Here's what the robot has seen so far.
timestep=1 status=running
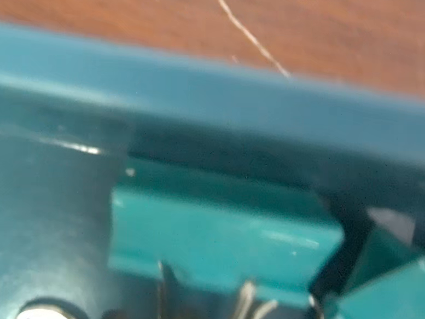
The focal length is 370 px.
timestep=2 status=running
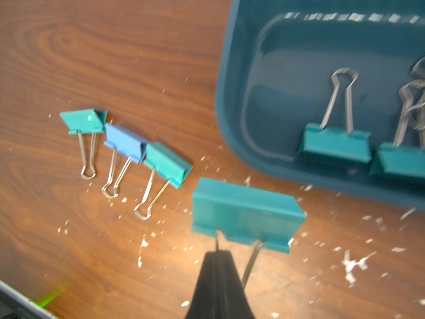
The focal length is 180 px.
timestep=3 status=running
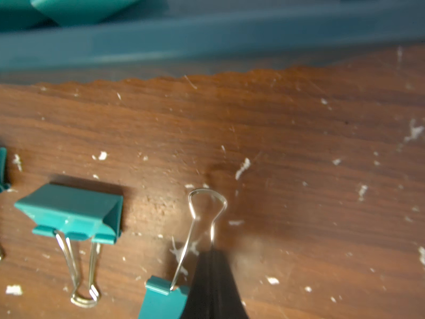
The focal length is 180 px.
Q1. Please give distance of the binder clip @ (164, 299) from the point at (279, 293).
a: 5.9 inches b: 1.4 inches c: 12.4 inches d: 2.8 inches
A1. d

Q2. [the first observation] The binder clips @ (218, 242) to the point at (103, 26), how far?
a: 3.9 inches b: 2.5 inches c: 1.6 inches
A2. b

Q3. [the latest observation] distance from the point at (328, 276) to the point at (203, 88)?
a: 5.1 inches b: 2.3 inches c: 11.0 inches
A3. a

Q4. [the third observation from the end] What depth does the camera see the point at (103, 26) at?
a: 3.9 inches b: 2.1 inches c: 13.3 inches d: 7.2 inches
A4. a

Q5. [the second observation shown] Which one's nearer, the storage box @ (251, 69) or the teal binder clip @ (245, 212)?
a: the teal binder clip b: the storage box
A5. a

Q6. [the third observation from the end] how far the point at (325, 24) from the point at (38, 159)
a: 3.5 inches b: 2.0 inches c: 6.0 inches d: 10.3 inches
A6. a

